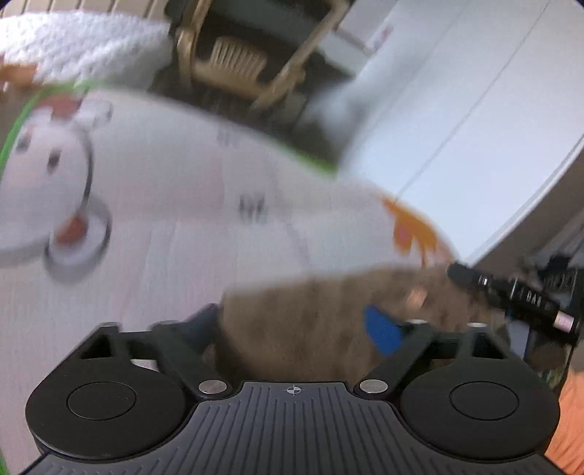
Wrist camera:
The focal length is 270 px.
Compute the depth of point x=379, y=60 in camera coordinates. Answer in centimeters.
114.6 cm

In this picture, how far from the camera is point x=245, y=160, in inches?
12.1 in

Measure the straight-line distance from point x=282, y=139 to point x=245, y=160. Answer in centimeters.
153.4 cm

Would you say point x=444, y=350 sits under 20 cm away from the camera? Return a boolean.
true

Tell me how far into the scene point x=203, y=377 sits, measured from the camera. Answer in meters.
0.064 m

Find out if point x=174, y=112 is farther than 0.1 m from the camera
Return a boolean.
true

